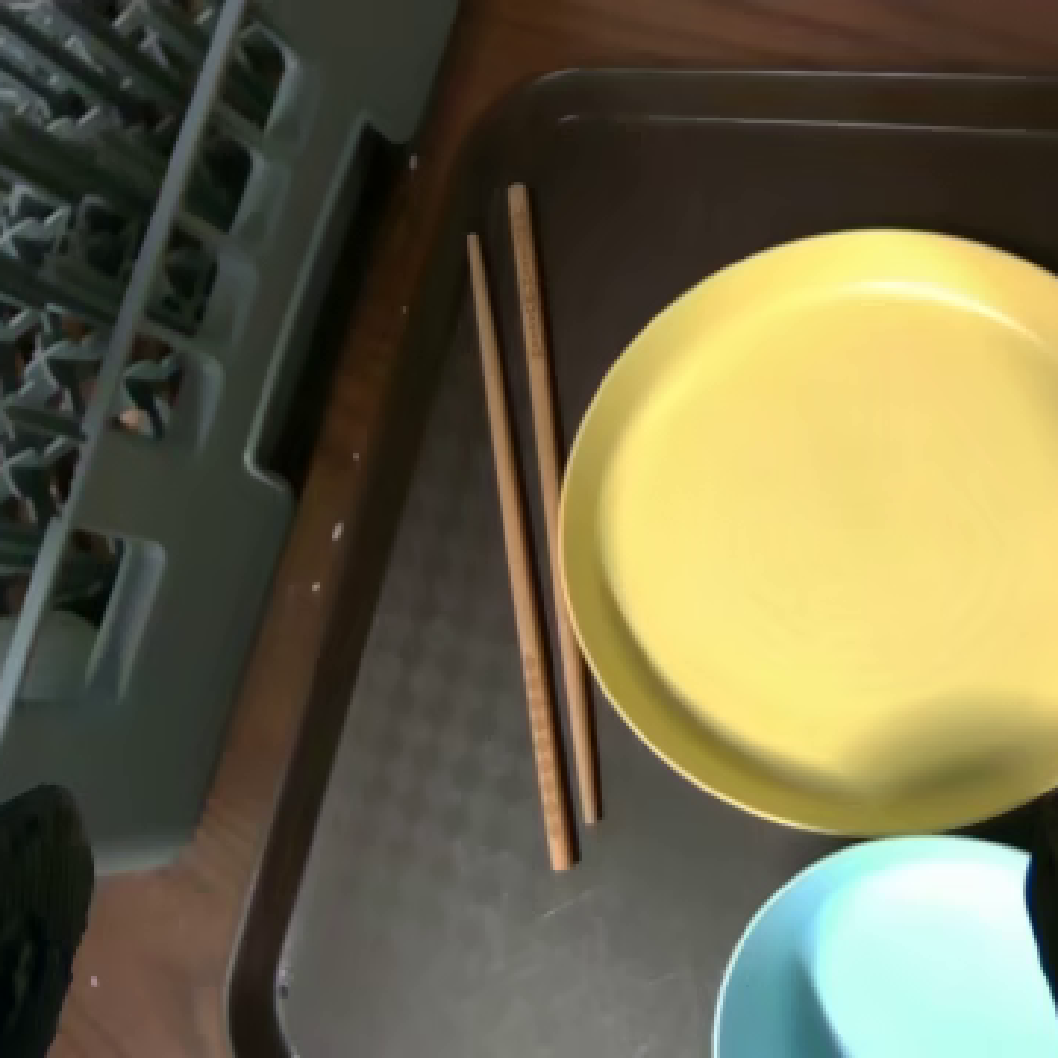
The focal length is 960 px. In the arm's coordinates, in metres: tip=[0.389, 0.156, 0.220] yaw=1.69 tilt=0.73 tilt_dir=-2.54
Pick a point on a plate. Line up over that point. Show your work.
Plate: at (886, 495)
Going straight down, the gripper lands at: (826, 772)
Gap right in the picture ≈ 0.022 m
Gap up in the picture ≈ 0.087 m
Picture right, in the arm's axes = (cos(yaw), sin(yaw)) = (cos(1.69), sin(1.69)) = (-0.119, 0.993)
Picture up, in the arm's axes = (-sin(yaw), cos(yaw)) = (-0.993, -0.119)
Move = gap right × picture right + gap up × picture up = 0.022 × (-0.119, 0.993) + 0.087 × (-0.993, -0.119) = (-0.089, 0.011) m
Goal = tip + move = (0.389, 0.156) + (-0.089, 0.011) = (0.300, 0.167) m
Distance to move = √((-0.089)² + 0.011²) = 0.090 m
Lined up already (within 0.02 m)? 0.090 ≥ 0.02, so no
